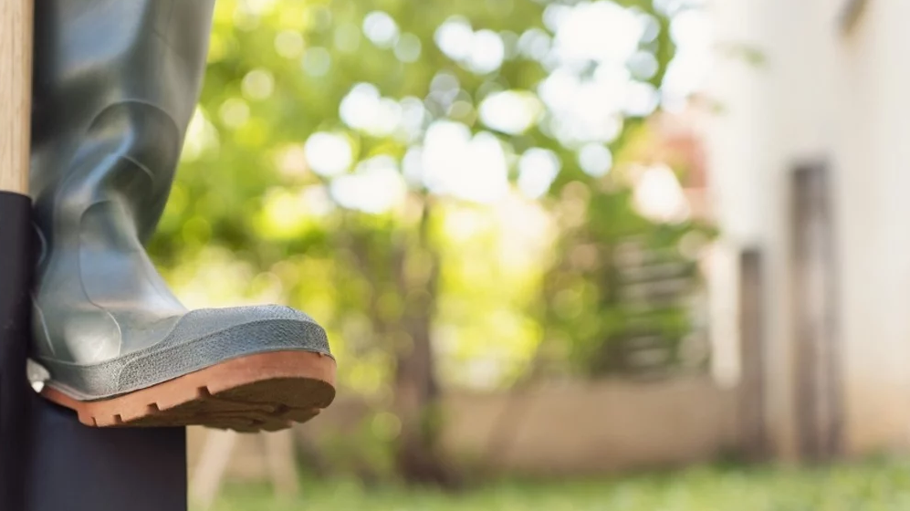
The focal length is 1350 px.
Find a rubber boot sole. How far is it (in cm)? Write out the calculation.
Position in the image: (222, 396)
Endpoints: (50, 400), (334, 382)
Apparent span = √((334 − 50)² + (400 − 382)²) = 285 px
Physical span ≈ 15.5 cm
Distance = focal length × physical span / apparent span = 1350 × 15.5 / 285 = 73.4 cm
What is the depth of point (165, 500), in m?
0.82
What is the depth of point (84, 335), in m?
0.78
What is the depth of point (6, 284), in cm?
80.3
